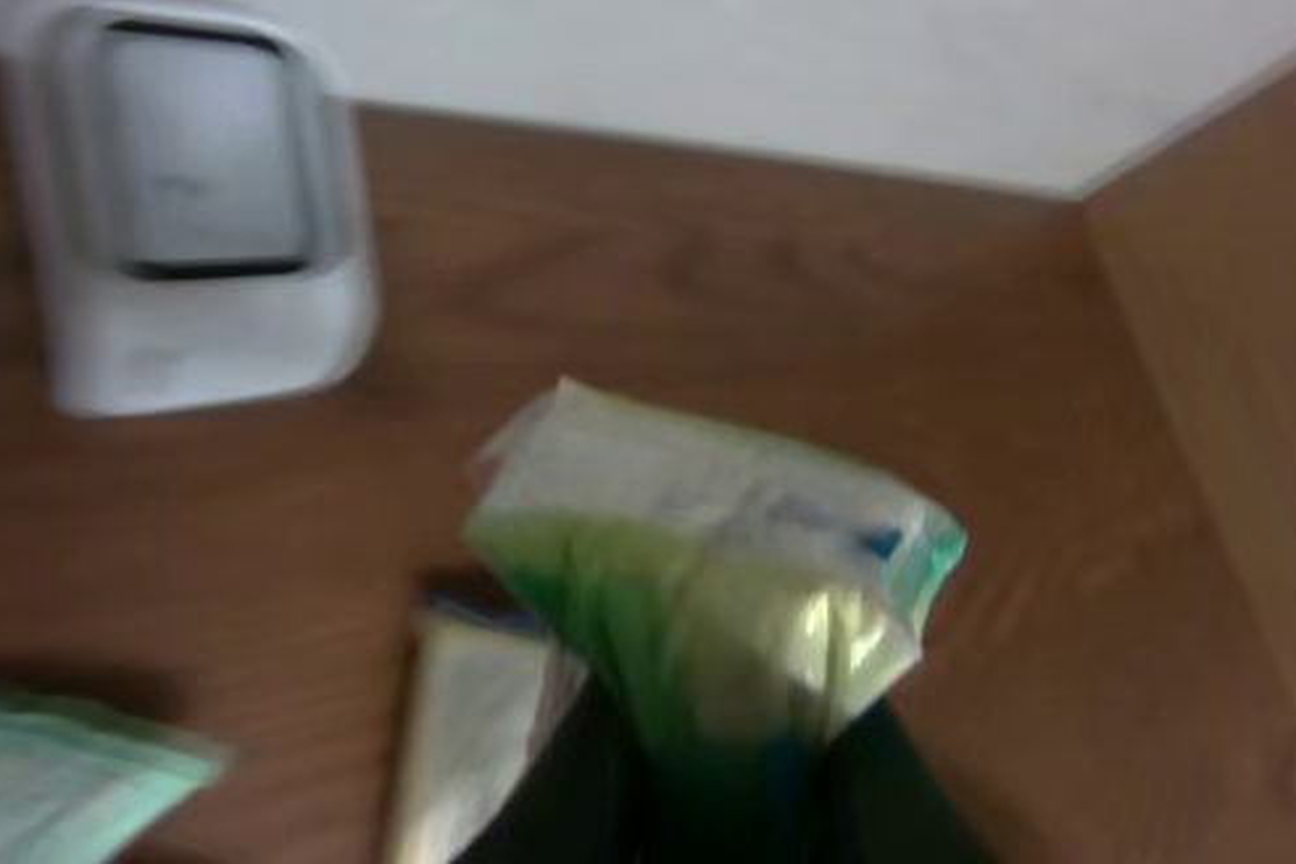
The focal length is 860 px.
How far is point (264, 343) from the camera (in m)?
0.286
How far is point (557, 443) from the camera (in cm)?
8.6
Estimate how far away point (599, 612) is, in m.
0.077
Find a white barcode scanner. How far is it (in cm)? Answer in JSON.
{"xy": [185, 143], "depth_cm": 27.3}
